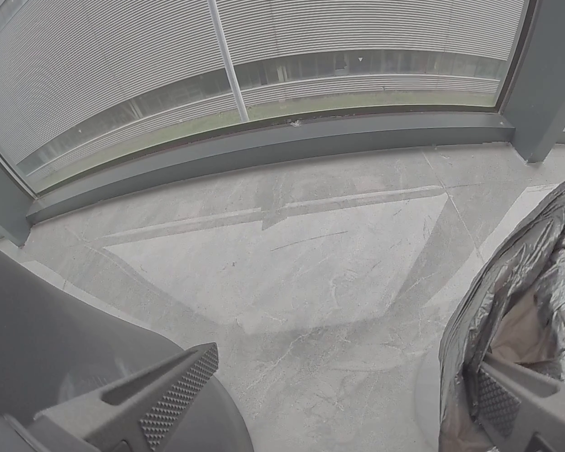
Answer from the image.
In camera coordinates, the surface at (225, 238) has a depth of 397 mm.
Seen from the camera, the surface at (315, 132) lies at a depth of 447 mm.
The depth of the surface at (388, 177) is 404 mm.
